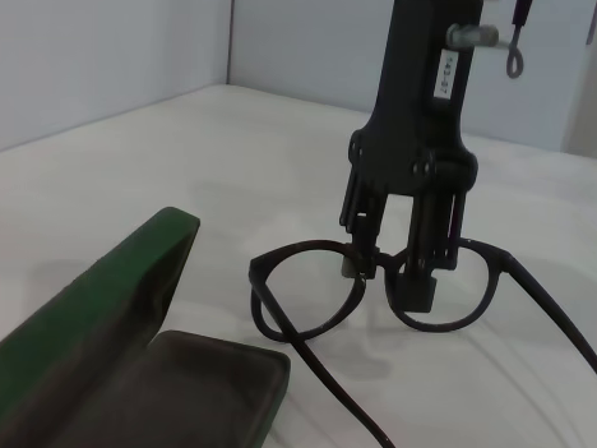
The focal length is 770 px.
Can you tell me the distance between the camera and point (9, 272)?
1.399ft

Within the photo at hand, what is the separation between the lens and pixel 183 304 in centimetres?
41.7

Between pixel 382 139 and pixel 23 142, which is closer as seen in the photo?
pixel 382 139

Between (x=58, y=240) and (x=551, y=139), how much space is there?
53.8cm

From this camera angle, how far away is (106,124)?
0.693 meters

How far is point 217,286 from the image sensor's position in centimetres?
44.0

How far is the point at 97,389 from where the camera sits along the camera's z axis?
322mm

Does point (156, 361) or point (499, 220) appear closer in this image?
point (156, 361)

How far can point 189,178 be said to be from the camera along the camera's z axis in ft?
1.956

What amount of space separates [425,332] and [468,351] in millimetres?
26

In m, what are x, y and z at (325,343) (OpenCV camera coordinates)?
(0.014, 0.062, 0.397)

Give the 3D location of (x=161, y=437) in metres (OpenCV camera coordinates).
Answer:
(-0.053, 0.083, 0.304)

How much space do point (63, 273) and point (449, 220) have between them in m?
0.218

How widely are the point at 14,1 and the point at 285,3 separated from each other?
0.353 meters

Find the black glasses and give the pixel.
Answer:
(287, 252)

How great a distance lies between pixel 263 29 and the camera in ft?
2.858

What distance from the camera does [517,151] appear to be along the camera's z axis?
0.789 m

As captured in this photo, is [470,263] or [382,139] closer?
[382,139]
